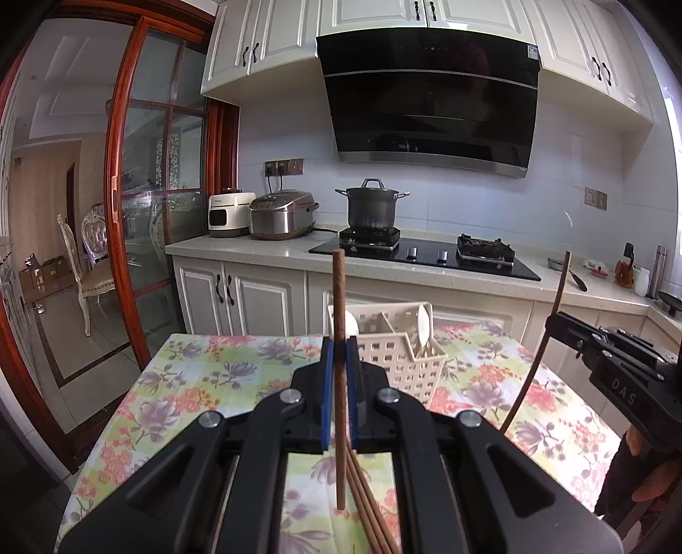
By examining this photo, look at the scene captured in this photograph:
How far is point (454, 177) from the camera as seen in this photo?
1110mm

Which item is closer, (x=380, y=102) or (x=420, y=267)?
(x=420, y=267)

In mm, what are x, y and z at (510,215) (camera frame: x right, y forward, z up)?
(834, 1065, 318)

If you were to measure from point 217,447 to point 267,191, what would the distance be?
5.170 ft

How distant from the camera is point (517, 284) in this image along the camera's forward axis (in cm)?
63.1

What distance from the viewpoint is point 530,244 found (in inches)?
41.88

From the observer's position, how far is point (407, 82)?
31.69 inches

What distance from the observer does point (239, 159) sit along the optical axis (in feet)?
4.823

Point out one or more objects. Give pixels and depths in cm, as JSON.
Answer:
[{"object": "floral table", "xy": [205, 375], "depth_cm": 40.0}]

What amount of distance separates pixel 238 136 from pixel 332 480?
1.778m

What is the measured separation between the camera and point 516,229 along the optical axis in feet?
3.514

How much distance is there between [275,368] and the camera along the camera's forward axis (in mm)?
441

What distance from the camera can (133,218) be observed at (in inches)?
39.17

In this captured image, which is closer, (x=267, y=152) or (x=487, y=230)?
(x=487, y=230)

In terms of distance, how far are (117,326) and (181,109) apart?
1.962m

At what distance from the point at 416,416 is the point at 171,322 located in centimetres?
165.1

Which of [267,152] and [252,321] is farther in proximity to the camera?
[267,152]

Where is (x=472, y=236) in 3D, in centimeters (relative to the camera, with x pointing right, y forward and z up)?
(65.1, 116.6, 21.6)
